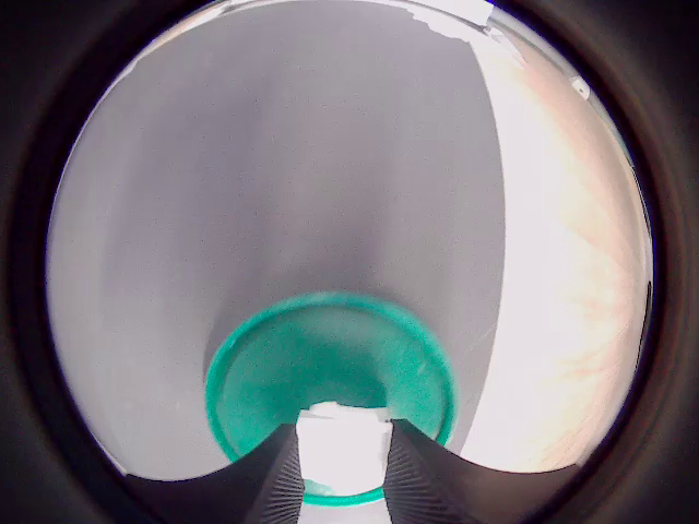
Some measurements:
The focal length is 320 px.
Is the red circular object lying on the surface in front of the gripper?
The circular object in front of the gripper is green, not red.

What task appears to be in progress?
Picking or placing a white object

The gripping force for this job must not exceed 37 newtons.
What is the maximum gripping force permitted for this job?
The maximum permitted gripping force is 37 newtons.

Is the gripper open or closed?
Partly open

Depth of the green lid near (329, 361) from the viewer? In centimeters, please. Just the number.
9.4

